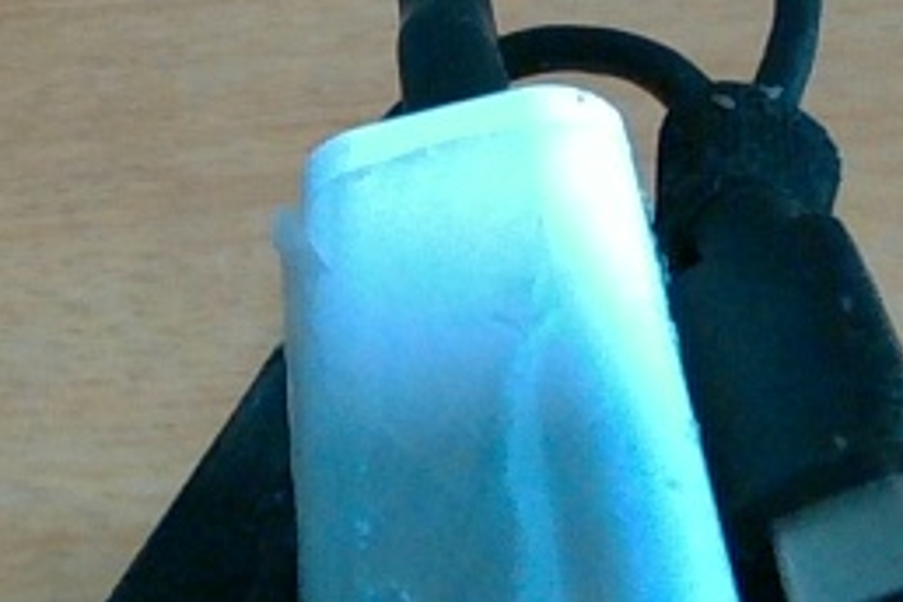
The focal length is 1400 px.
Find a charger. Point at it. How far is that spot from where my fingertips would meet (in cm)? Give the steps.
Where the fingertips would meet: pixel (501, 415), depth ≈ 10.2 cm
Charger: pixel (470, 278), depth ≈ 7.7 cm
Forward = object depth - fingertip depth = 7.7 - 10.2 = -2.5 cm
Right of the fingertips ≈ -0.4 cm
Down from the fingertips ≈ -1.3 cm
Straight-line distance = √(forward² + right² + down²) = √((-2.5)² + (-0.4)² + (-1.3)²) = 2.8 cm
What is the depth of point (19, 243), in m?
0.211
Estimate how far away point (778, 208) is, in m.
0.085
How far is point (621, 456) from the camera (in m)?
0.069
